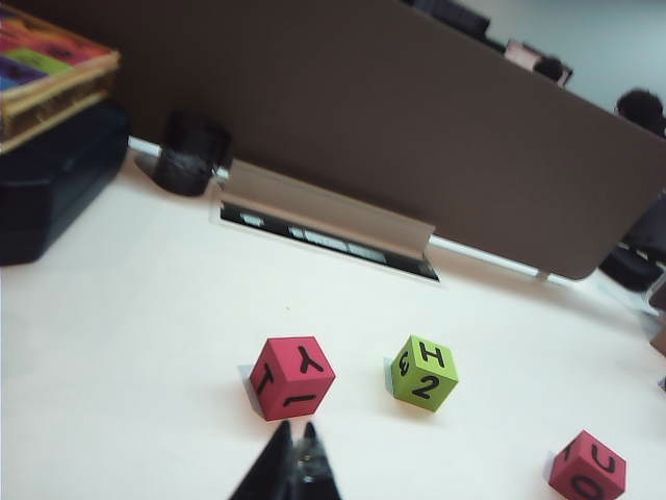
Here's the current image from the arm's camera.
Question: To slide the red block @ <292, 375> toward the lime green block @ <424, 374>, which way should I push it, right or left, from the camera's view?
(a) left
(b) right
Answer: (b) right

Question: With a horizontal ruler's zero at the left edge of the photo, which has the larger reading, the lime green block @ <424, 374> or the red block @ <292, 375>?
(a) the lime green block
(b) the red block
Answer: (a) the lime green block

